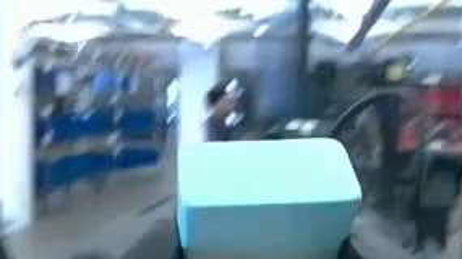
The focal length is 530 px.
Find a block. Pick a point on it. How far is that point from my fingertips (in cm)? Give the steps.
Where the fingertips would meet: pixel (237, 242), depth: about 10.9 cm
Block: pixel (269, 191), depth: about 8.4 cm
Forward = object depth - fingertip depth = 8.4 - 10.9 = -2.5 cm
Right of the fingertips: about 0.3 cm
Down from the fingertips: about -1.2 cm
Total distance = sqrt(forward^2 + right^2 + down^2) = sqrt((-2.5)^2 + 0.3^2 + (-1.2)^2) = 2.8 cm
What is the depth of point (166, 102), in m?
5.057
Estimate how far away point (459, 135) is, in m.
4.723
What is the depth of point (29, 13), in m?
4.353
